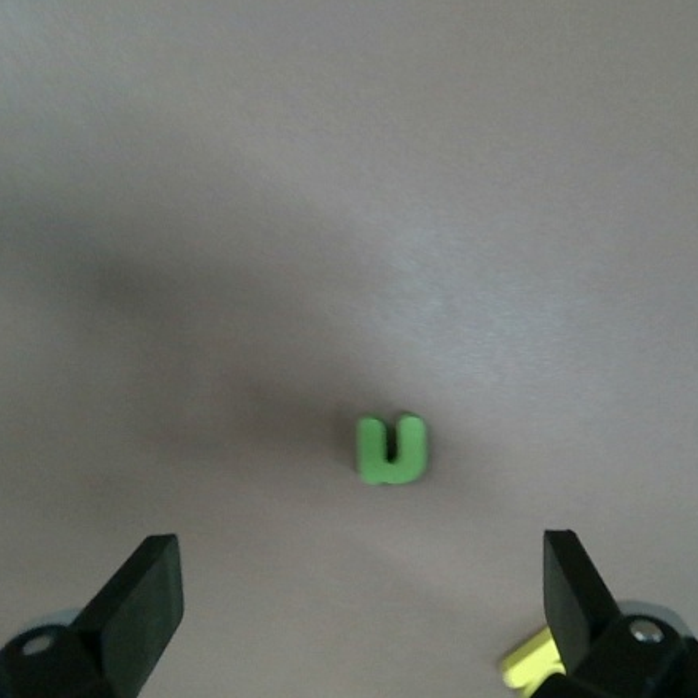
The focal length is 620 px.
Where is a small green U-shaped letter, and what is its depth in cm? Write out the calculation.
Pixel: (377, 468)
Edges: (356, 449), (426, 449)
Apparent size = 426 - 356 = 70 px
Physical size ≈ 2.5 cm
Distance from the camera = focal length × physical size / apparent size = 620 × 2.5 / 70 = 22.1 cm
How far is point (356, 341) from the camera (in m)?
0.23
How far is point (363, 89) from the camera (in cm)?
21.9
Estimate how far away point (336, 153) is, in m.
0.22
